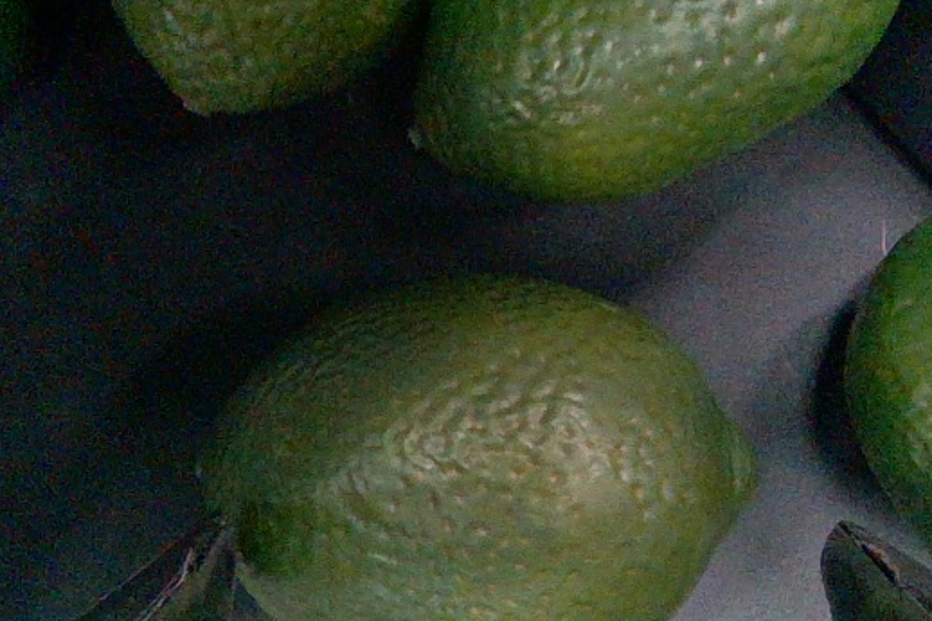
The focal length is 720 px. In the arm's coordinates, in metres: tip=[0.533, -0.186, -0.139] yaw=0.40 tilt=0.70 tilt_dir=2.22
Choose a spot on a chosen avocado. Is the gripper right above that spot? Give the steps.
Chosen avocado: pixel (479, 472)
Going straight down, the gripper lands at: (526, 543)
Gap right in the image: about -0.006 m
Gap up in the image: about 0.009 m
Image right, in the arm's axes = (cos(yaw), sin(yaw)) = (cos(0.40), sin(0.40)) = (0.921, 0.389)
Image up, in the arm's axes = (-sin(yaw), cos(yaw)) = (-0.389, 0.921)
Move = gap right * image right + gap up * image up = -0.006 * (0.921, 0.389) + 0.009 * (-0.389, 0.921) = (-0.009, 0.006) m
Goal = tip + move = (0.533, -0.186) + (-0.009, 0.006) = (0.524, -0.180) m
Length of the move = sqrt((-0.009)^2 + 0.006^2) = 0.011 m
Lined up (within 0.02 m)? 0.011 < 0.02, so yes
